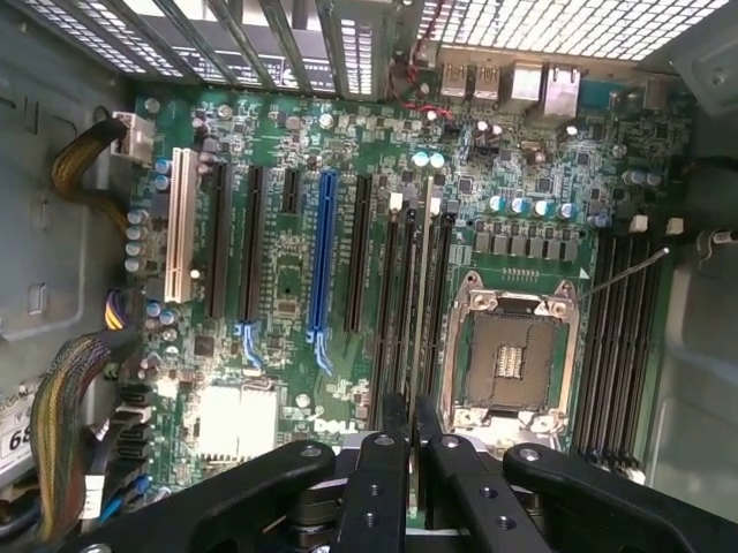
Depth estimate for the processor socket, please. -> 26.8 centimeters.
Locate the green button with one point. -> I can't find the green button in this picture.
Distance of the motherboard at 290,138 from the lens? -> 25.8 centimeters.
